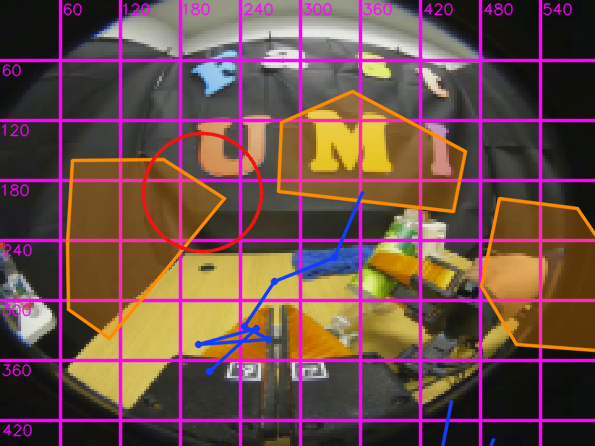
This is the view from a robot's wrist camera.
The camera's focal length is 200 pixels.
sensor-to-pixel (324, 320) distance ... 35 cm
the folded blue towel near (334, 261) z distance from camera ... 60 cm
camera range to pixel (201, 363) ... 6 cm
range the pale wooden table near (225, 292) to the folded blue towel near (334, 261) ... 34 cm
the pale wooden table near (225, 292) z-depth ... 44 cm
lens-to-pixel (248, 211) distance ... 70 cm
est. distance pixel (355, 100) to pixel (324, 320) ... 86 cm
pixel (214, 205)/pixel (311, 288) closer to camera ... Pixel (311, 288)
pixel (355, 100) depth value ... 64 cm
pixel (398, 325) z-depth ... 30 cm
